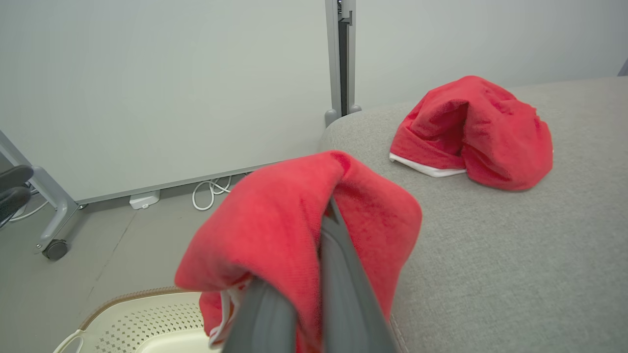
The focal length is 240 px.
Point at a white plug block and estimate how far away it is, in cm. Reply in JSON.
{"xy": [143, 200], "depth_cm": 84.6}
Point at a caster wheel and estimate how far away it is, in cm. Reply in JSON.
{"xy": [54, 249], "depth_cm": 69.4}
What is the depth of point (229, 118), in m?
0.717
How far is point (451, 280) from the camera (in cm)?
20.2
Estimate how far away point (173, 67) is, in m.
0.607
